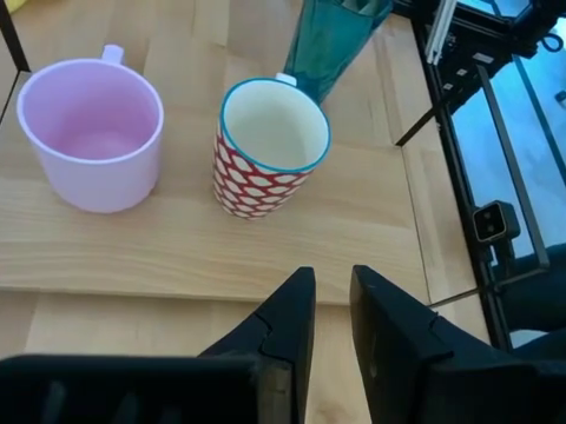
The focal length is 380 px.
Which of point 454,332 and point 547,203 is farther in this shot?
point 547,203

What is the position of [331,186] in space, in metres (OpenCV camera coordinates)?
(0.053, -0.027, 0.408)

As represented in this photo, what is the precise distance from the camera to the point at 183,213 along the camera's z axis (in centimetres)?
34.0

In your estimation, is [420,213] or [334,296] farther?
[420,213]

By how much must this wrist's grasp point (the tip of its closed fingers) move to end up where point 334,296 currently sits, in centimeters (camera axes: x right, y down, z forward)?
(3.3, 5.8, 24.3)

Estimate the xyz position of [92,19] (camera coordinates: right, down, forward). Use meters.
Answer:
(-0.228, -0.231, 0.465)

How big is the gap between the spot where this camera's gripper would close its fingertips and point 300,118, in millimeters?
221

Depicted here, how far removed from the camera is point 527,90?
2.915 m

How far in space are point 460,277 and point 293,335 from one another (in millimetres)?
463

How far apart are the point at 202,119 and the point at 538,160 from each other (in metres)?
2.793

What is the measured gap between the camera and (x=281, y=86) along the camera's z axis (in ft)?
0.987

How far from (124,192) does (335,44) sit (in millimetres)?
286

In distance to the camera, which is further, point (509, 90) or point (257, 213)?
point (509, 90)

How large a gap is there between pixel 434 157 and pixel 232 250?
362 mm

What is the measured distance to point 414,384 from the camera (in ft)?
0.200

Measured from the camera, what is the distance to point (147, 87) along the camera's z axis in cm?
27.2

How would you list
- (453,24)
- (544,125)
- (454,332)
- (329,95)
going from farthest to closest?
1. (544,125)
2. (453,24)
3. (329,95)
4. (454,332)

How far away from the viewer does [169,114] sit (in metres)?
0.384

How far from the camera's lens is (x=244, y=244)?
34.6cm

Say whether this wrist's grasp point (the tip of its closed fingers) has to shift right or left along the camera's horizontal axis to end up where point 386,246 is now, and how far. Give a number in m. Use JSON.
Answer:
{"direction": "right", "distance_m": 0.093}

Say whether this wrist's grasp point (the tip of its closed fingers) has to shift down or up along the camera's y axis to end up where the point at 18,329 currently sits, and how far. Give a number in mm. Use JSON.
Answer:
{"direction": "down", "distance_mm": 71}

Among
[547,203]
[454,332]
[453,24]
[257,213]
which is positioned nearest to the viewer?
[454,332]

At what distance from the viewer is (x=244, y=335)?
2.54 inches

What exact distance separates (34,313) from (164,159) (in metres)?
0.165

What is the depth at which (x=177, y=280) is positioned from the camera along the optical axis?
0.312m

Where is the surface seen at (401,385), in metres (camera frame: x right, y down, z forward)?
(0.021, 0.031, 0.067)

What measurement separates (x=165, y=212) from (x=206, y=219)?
0.036 meters
